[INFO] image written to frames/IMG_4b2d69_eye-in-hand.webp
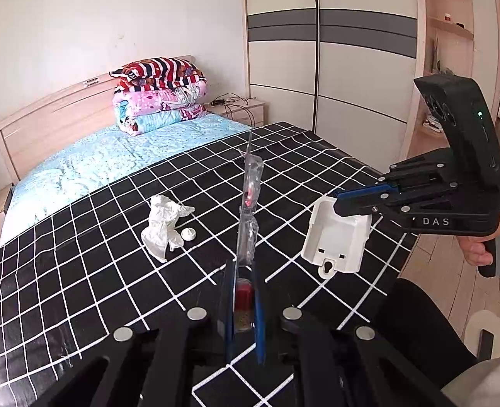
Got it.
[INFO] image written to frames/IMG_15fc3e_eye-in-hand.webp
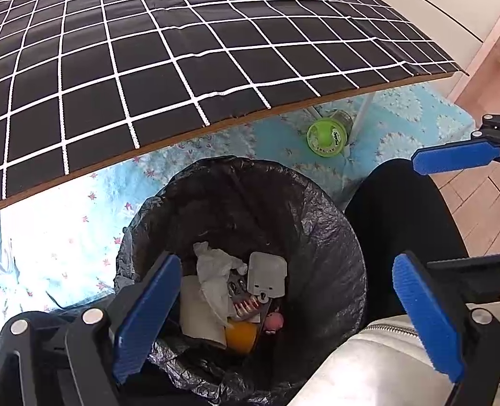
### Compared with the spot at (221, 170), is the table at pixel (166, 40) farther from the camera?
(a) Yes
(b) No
(b)

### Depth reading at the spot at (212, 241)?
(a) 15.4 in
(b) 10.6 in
(a)

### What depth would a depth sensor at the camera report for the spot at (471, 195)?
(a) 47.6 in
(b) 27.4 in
(a)

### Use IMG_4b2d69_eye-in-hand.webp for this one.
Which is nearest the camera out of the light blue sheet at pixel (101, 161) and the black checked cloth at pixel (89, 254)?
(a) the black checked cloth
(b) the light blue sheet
(a)

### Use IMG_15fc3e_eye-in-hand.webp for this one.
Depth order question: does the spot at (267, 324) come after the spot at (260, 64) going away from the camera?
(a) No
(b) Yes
(b)

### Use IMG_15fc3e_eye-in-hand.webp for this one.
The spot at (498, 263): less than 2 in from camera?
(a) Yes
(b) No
(b)

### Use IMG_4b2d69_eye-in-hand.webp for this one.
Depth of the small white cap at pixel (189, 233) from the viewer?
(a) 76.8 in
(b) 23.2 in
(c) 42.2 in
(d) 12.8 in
(d)

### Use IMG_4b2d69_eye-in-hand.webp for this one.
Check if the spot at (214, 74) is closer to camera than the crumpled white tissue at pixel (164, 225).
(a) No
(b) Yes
(a)

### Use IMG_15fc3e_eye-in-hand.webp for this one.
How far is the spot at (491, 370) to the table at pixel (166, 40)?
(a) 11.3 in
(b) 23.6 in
(a)

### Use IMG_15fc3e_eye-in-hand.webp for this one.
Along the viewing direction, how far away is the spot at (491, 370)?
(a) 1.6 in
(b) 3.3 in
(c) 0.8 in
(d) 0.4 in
(a)

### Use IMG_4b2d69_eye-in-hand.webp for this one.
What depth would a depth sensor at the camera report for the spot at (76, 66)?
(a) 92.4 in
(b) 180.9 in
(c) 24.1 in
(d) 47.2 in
(d)

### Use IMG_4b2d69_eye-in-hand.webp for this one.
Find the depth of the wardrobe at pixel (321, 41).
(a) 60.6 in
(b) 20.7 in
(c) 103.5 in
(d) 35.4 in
(a)

